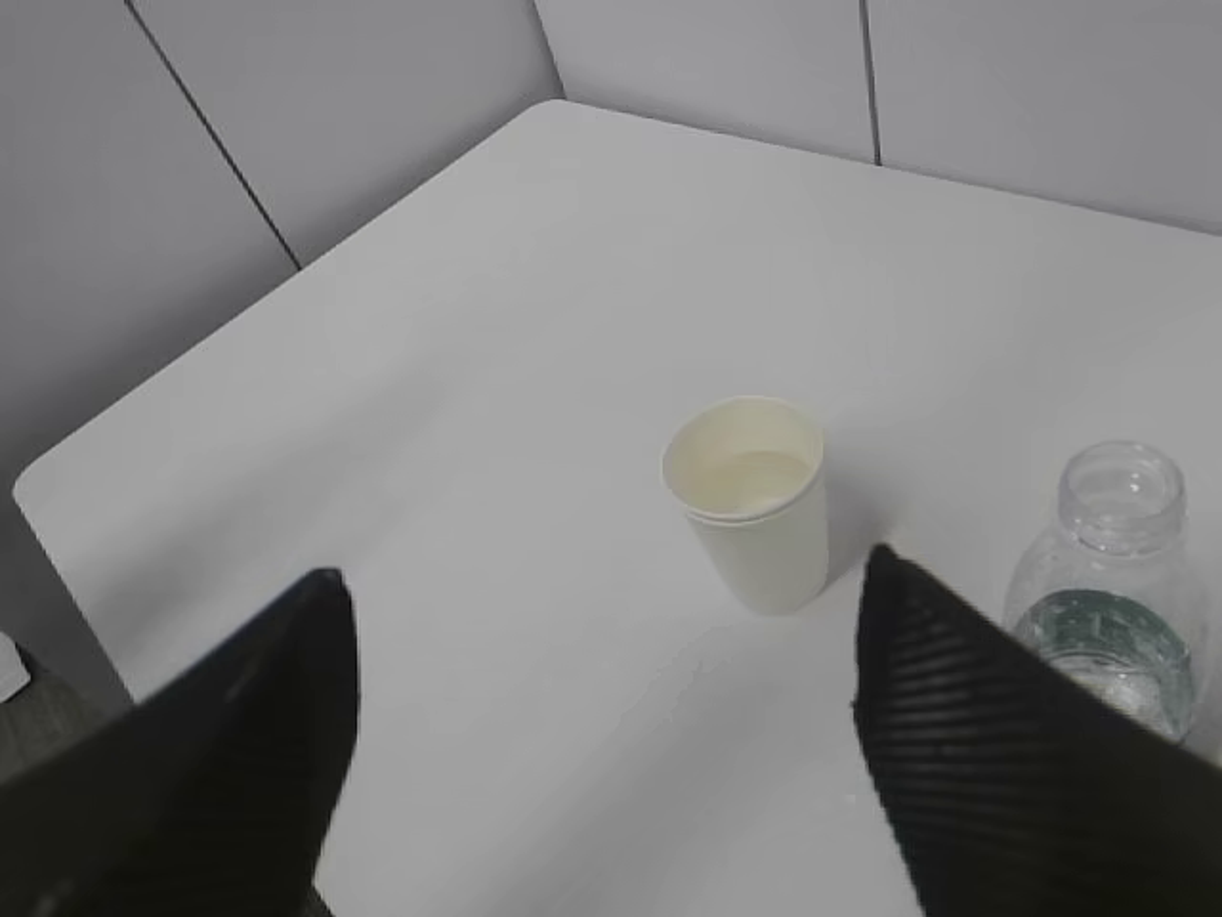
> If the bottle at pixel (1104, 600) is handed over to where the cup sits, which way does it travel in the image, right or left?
Left.
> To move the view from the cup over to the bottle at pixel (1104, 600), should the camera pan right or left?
Right.
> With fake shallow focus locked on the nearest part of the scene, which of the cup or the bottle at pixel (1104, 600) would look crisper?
The bottle.
